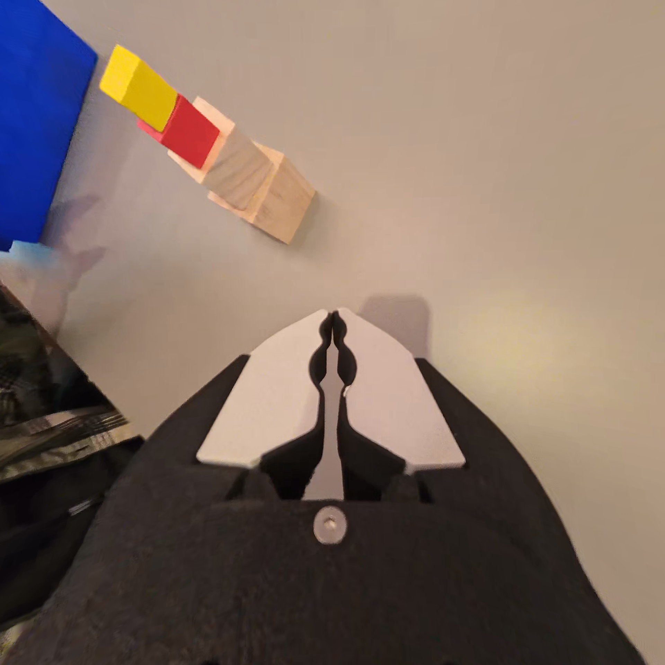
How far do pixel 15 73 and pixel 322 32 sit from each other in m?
0.347

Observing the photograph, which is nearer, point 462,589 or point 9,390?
point 462,589

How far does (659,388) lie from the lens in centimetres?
15.2

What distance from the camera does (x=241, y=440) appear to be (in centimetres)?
6.8

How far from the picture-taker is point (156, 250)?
0.308 m

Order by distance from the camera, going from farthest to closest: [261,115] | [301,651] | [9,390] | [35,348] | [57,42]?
[35,348] > [9,390] > [57,42] > [261,115] > [301,651]

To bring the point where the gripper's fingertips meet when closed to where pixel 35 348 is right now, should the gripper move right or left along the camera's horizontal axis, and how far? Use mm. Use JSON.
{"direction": "left", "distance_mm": 413}

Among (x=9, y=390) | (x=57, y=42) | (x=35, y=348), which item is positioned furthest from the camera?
(x=35, y=348)

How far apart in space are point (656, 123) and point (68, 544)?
0.579 m

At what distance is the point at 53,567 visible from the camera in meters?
0.280

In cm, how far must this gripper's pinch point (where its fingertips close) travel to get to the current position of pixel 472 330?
10.4

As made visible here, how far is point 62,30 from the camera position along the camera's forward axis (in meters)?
0.318

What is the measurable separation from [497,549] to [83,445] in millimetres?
475

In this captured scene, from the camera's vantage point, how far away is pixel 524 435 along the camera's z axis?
17.6 centimetres

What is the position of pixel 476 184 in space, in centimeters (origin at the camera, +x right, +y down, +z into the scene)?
(9.7, -10.0, 18.8)

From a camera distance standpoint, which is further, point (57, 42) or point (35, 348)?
point (35, 348)

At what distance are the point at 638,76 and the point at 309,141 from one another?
0.209 meters

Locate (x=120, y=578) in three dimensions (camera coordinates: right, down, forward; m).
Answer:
(-0.032, 0.038, 0.043)

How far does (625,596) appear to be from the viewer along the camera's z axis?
0.513 ft

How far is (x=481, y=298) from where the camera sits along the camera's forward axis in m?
0.186

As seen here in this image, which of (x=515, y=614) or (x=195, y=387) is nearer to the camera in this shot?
(x=515, y=614)

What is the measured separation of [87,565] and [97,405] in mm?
549

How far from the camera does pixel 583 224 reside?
0.166 metres

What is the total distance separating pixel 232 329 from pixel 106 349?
0.195 metres

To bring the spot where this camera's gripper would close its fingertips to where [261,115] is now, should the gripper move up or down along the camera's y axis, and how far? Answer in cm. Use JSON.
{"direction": "up", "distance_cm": 19.0}

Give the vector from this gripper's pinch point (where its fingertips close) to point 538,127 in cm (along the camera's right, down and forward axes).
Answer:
(12.9, -12.0, 3.2)

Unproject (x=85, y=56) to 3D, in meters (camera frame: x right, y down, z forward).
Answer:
(-0.303, -0.339, 0.343)
